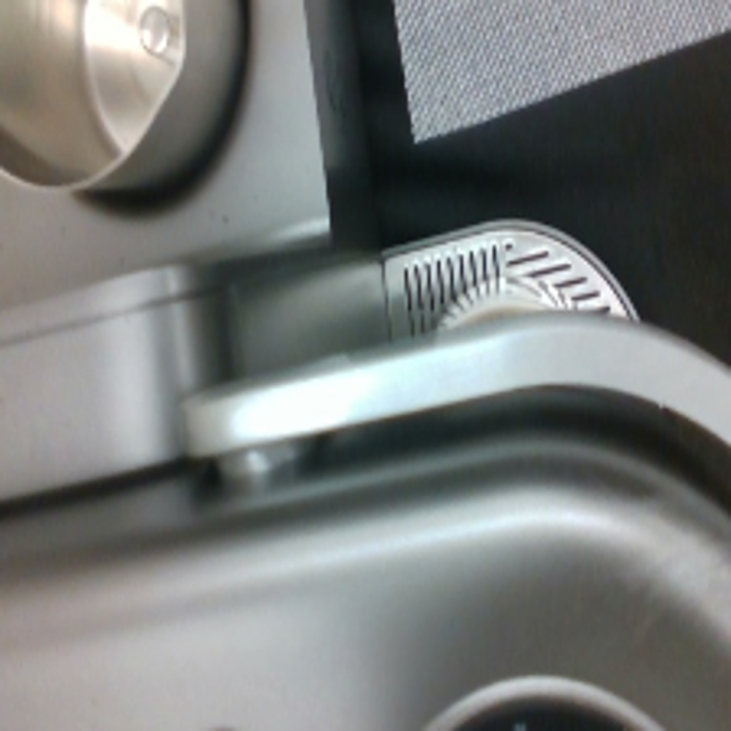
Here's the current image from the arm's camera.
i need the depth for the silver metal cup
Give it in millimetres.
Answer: About 352 mm.
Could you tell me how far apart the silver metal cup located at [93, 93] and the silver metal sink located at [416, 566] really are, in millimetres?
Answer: About 279 mm.
